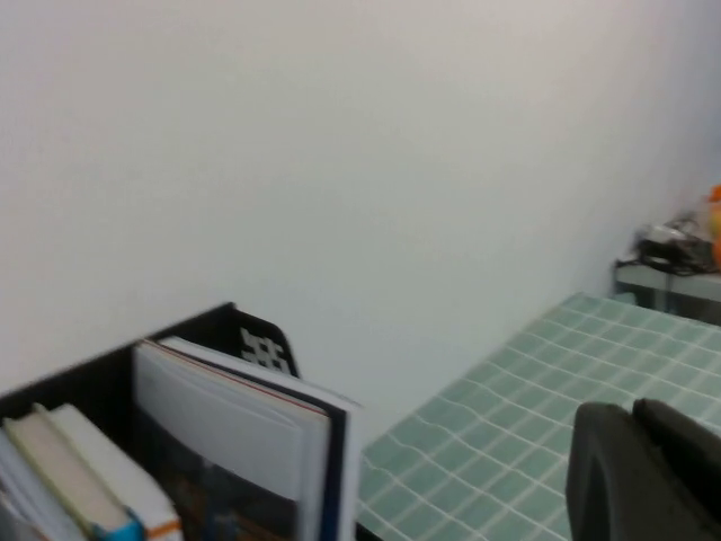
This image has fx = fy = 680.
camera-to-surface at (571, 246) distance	1038 mm.
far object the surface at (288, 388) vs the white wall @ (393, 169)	The white wall @ (393, 169).
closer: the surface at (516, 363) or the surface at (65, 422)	The surface at (65, 422).
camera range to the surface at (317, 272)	691 mm.
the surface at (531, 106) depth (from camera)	880 mm.
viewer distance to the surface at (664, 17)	1043 mm.
